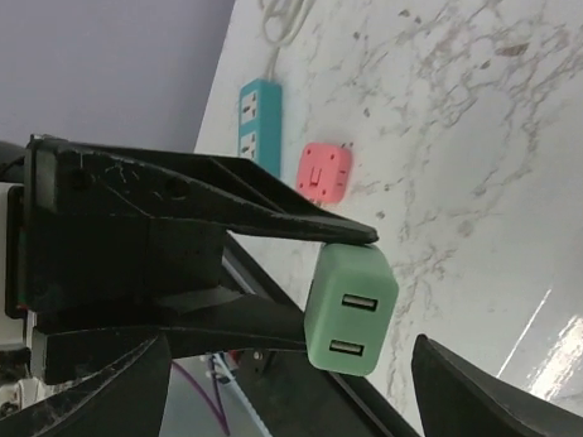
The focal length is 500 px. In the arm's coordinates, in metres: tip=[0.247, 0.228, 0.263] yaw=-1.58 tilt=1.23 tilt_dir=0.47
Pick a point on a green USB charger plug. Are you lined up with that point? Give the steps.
Green USB charger plug: at (353, 291)
Where the gripper would land if lowered straight down: (384, 347)
Gap right in the picture ≈ -0.001 m
Gap up in the picture ≈ 0.020 m
Picture right, in the arm's axes = (cos(yaw), sin(yaw)) = (cos(-1.58), sin(-1.58)) = (-0.009, -1.000)
Picture up, in the arm's axes = (-sin(yaw), cos(yaw)) = (1.000, -0.009)
Move = gap right * picture right + gap up * picture up = -0.001 * (-0.009, -1.000) + 0.020 * (1.000, -0.009) = (0.020, 0.001) m
Target = tip + move = (0.247, 0.228) + (0.020, 0.001) = (0.267, 0.229) m
Length of the move = sqrt(0.020^2 + 0.001^2) = 0.02002 m
Lined up (within 0.02 m)? 0.02002 >= 0.02, so no
